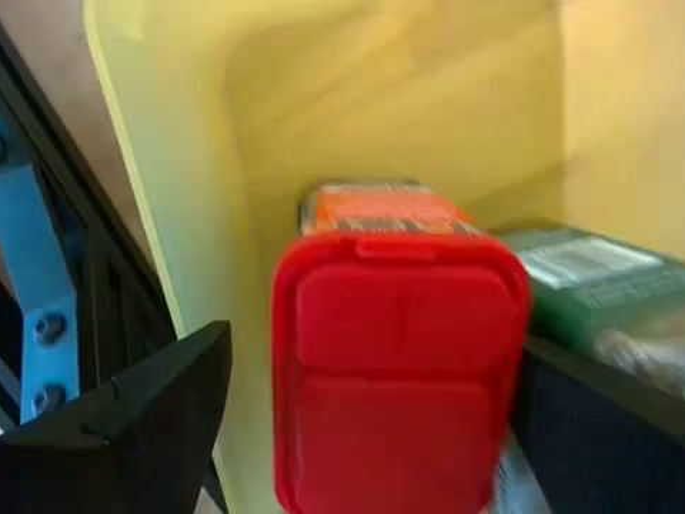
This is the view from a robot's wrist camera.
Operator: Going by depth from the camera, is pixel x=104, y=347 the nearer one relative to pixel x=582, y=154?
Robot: Yes
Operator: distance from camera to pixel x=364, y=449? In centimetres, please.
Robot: 8.6
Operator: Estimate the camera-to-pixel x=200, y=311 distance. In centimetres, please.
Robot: 17.1
